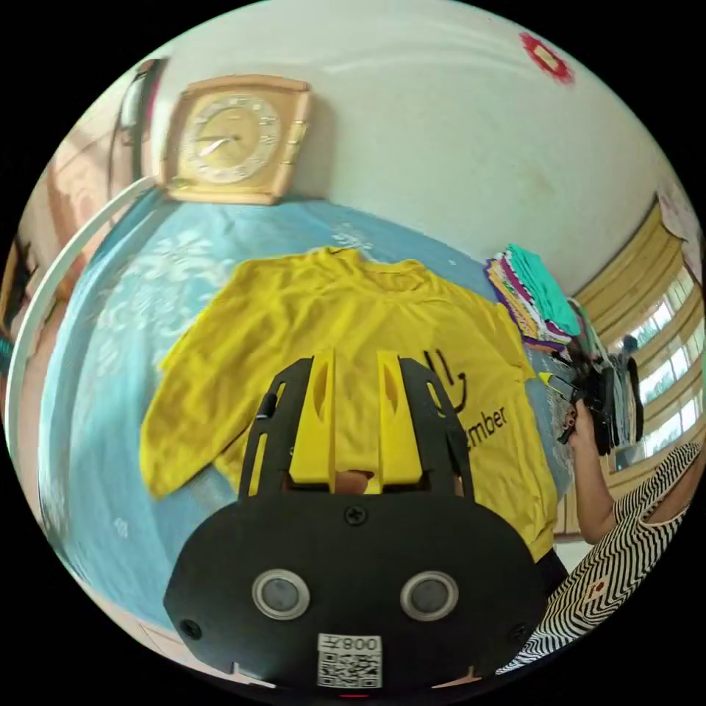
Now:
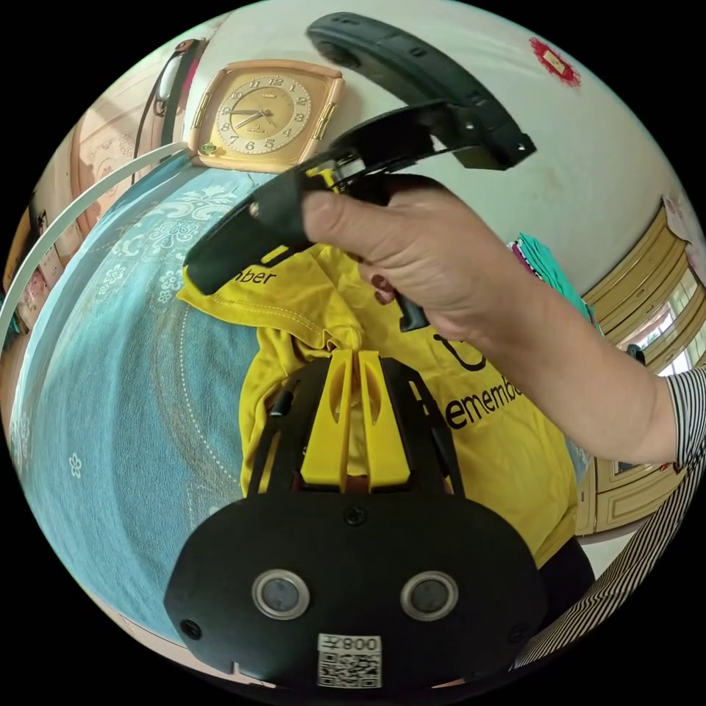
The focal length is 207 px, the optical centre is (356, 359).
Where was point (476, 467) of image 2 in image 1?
hidden
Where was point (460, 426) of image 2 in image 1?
hidden
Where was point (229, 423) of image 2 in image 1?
hidden
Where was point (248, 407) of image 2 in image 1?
hidden
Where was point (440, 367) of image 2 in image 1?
hidden
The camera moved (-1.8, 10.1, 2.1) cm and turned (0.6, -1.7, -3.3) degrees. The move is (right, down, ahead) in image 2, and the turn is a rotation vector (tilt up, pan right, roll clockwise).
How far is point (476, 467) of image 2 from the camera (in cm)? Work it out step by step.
Same point in image 1: hidden, so can't triangulate
Depth ≈ 23.3 cm
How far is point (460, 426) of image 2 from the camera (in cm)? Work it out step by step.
Same point in image 1: hidden, so can't triangulate
Depth ≈ 25.5 cm
